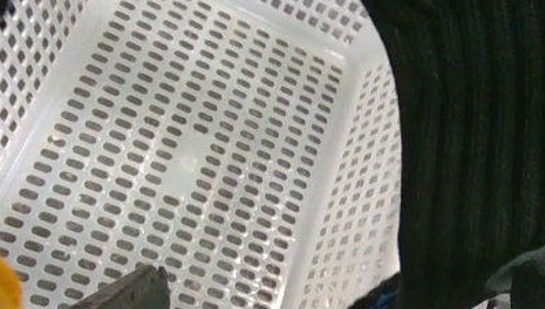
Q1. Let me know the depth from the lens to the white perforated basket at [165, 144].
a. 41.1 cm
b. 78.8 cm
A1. a

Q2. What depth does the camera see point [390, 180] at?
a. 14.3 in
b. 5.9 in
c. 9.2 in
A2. a

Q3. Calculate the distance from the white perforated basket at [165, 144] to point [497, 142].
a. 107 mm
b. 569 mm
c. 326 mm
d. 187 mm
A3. c

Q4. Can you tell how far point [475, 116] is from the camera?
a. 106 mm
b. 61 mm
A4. a

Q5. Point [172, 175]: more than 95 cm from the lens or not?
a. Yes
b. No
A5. b

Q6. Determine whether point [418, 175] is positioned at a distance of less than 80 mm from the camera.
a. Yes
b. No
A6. b

